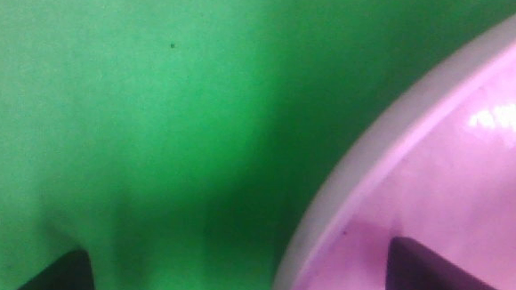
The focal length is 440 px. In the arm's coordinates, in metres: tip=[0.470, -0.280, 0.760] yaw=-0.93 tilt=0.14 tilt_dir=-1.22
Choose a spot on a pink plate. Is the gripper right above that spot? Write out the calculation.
Pink plate: pixel (409, 176)
Where the gripper would land: (231, 270)
Error right in the image ≈ 0.044 m
Error up in the image ≈ 0.029 m
Image right, in the arm's axes = (cos(yaw), sin(yaw)) = (cos(-0.93), sin(-0.93)) = (0.598, -0.802)
Image up, in the arm's axes = (-sin(yaw), cos(yaw)) = (0.802, 0.598)
Move = error right × image right + error up × image up = 0.044 × (0.598, -0.802) + 0.029 × (0.802, 0.598) = (0.050, -0.018) m
New position = tip + move = (0.470, -0.280) + (0.050, -0.018) = (0.520, -0.298) m
Distance to move = √(0.050² + (-0.018)²) = 0.053 m
Lined up (within 0.02 m)? 0.053 ≥ 0.02, so no
